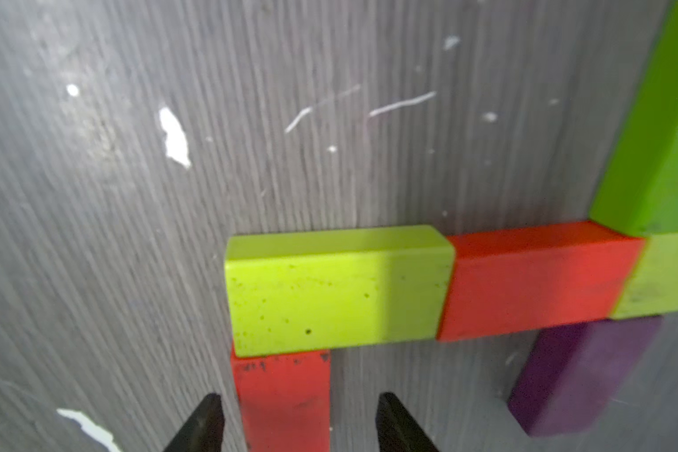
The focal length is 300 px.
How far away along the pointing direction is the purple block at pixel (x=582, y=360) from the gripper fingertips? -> 1 centimetre
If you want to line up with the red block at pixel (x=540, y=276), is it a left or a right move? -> right
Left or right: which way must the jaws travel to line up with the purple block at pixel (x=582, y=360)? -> right
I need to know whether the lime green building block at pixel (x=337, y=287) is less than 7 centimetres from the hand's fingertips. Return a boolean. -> true
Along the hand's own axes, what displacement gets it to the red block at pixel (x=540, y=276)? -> right: 6.4 centimetres, up: 4.2 centimetres, forward: 0.7 centimetres
